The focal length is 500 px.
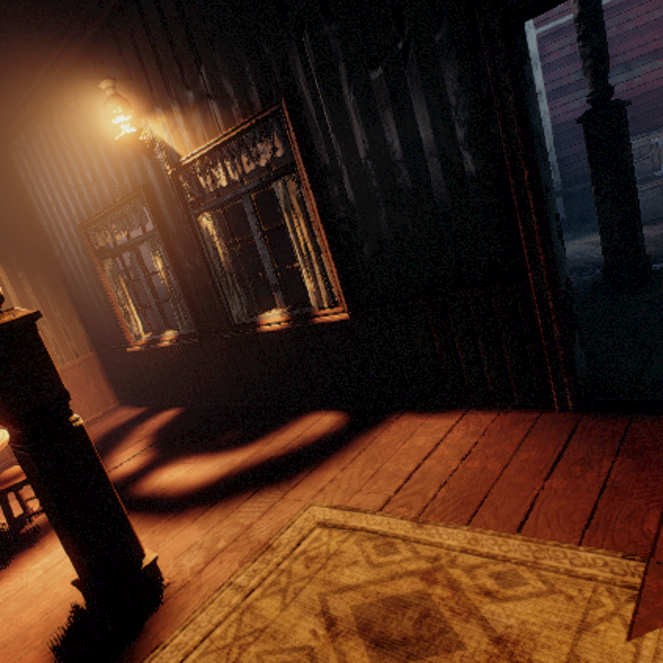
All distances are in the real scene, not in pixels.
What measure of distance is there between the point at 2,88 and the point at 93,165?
1.21 m

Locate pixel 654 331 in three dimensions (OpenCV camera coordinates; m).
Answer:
(2.37, 0.03, 4.08)

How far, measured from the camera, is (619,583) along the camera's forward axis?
75.7 inches

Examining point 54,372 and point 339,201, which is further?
point 339,201

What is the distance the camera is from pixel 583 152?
14.7m

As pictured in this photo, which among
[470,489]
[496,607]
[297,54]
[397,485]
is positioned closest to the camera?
[496,607]

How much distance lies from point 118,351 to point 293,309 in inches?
134

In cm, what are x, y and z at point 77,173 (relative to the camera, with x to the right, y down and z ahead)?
(-294, -181, 561)

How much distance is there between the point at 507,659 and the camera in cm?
172

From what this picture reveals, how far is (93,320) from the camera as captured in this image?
6728 millimetres

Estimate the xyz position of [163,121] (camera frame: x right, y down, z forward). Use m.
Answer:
(-1.53, -1.87, 4.52)

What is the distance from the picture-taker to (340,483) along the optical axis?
3193 millimetres

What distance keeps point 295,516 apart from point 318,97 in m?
2.78

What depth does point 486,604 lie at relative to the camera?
1965 mm

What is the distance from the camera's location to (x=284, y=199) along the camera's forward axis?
401 centimetres

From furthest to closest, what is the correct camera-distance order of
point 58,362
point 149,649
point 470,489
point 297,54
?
point 58,362
point 297,54
point 470,489
point 149,649

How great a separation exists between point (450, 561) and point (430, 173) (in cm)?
229

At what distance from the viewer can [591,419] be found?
314cm

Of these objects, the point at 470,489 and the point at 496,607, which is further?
the point at 470,489

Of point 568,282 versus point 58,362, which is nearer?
point 568,282

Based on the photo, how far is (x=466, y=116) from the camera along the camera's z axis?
122 inches

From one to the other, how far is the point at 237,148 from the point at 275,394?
2.27 metres

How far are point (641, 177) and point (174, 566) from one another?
13040 mm
